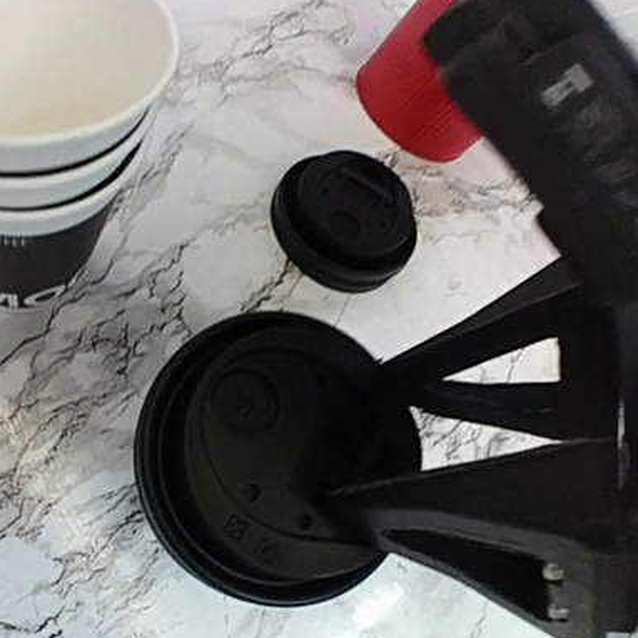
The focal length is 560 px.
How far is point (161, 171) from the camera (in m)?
0.292
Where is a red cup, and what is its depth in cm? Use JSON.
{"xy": [401, 91], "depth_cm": 35.4}
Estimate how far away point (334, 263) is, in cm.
30.7
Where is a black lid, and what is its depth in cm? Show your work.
Position in the image: (344, 227)
Edge pixels: (293, 167), (397, 271)
Apparent span = sqrt((397 - 293)**2 + (271 - 167)**2) = 147 px
Physical span ~ 8.6 cm
Distance = focal length * physical span / apparent span = 560 * 8.6 / 147 = 32.8 cm
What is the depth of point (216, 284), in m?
0.289
